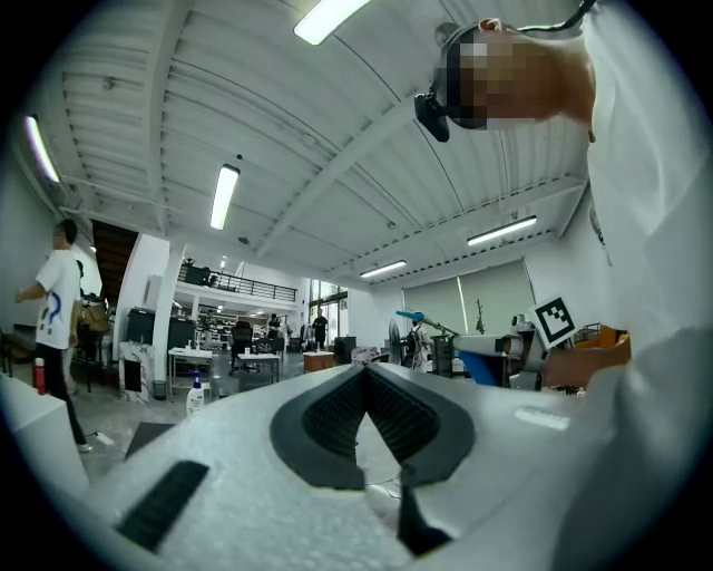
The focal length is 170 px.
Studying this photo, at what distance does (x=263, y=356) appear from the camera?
2.71 m

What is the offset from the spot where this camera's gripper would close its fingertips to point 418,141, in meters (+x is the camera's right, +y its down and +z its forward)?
(0.566, -1.440, 1.187)

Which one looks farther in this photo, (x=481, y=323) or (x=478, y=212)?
(x=481, y=323)

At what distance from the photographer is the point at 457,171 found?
1.59 m

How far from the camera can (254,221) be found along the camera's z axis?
235.4 cm

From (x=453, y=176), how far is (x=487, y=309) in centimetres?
338.8

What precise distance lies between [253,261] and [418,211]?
3.33 meters

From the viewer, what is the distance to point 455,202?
82.01 inches

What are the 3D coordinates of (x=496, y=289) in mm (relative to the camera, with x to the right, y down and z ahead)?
(3378, 146, 3478)

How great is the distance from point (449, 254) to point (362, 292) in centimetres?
294.1

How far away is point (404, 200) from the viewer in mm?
2108

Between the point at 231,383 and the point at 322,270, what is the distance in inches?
130.70

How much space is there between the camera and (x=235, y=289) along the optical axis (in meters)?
6.83

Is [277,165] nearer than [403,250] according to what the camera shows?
Yes

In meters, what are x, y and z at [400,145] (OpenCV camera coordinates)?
(0.406, -1.361, 1.360)

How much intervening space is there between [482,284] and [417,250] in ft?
6.65

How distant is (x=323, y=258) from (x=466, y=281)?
3.67 m

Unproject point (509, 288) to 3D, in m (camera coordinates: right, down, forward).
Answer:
(3.626, 0.116, 3.262)

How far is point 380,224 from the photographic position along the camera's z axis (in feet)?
8.68

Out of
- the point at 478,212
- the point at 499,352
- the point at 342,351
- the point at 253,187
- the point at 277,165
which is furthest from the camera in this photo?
the point at 342,351

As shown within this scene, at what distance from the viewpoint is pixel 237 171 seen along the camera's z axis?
3.968ft

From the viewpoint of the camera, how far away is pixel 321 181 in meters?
1.60

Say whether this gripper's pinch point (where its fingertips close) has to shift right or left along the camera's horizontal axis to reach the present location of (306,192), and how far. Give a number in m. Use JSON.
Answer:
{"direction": "left", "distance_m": 0.621}

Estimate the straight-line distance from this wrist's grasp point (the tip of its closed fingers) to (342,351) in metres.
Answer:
5.17

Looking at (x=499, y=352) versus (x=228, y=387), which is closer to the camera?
(x=499, y=352)

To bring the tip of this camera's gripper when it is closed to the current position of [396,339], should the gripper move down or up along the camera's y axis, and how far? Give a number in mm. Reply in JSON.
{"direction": "down", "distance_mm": 866}

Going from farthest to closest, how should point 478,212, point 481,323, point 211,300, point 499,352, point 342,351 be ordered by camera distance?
point 211,300, point 342,351, point 481,323, point 478,212, point 499,352
